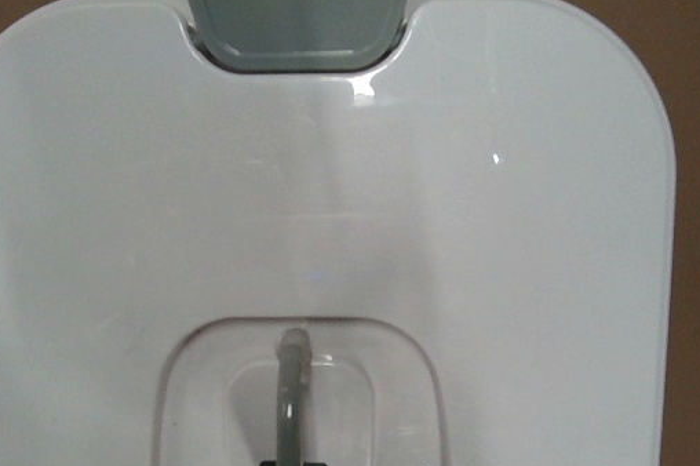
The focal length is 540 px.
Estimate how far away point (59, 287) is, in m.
0.165
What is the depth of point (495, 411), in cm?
16.6
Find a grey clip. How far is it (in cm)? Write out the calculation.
Position in the image: (261, 22)
Edge pixels: (196, 22), (401, 22)
Apparent size = 401 - 196 = 205 px
Actual size ≈ 5.7 cm
Distance from the camera = focal length * actual size / apparent size = 540 * 5.7 / 205 = 15.0 cm
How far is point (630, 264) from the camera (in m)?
0.160
